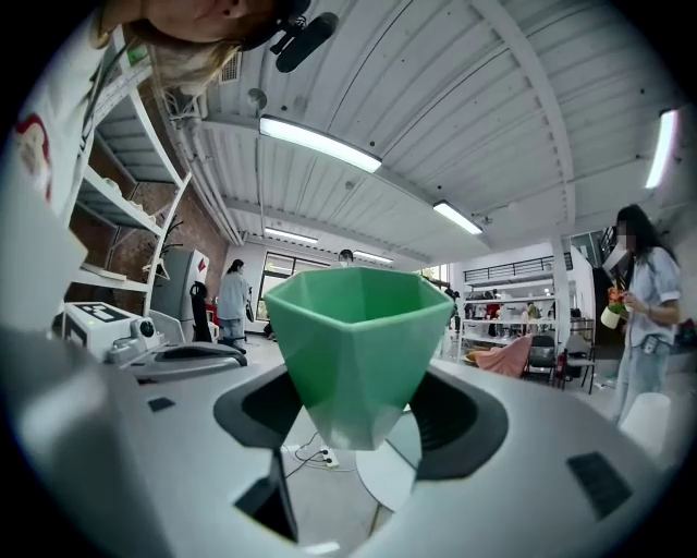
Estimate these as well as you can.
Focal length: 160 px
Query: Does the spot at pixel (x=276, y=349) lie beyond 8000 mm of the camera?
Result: no
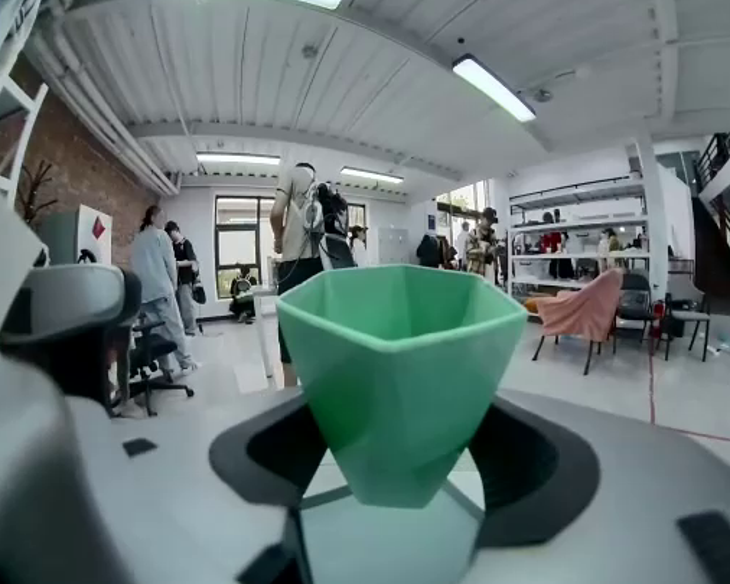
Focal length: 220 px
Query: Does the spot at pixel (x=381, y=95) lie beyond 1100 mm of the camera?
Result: yes
